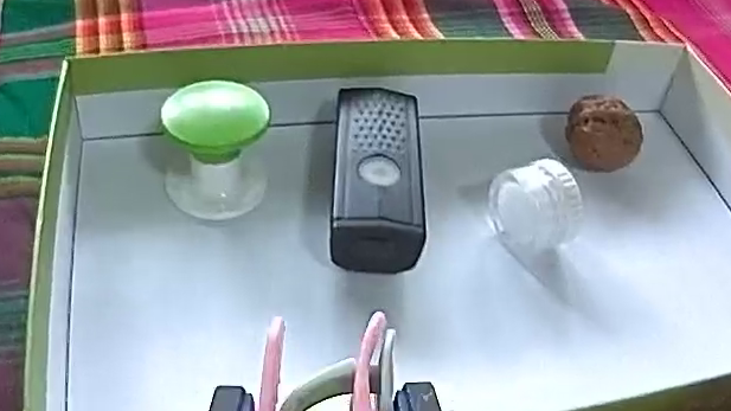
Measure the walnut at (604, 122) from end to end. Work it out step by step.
Physical size ≈ 2.7 cm
Endpoints: (604, 96), (604, 171)
Size in the image = 171 − 96 = 75 px
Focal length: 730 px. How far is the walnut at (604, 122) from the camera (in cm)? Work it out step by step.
Depth = focal length × physical size / size in the image = 730 × 2.7 / 75 = 26.3 cm
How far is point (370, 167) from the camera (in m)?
0.217
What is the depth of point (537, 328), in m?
0.208
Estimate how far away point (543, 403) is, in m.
0.191
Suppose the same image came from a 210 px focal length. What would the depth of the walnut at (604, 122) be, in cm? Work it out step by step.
Depth = focal length × physical size / size in the image = 210 × 2.7 / 75 = 7.6 cm
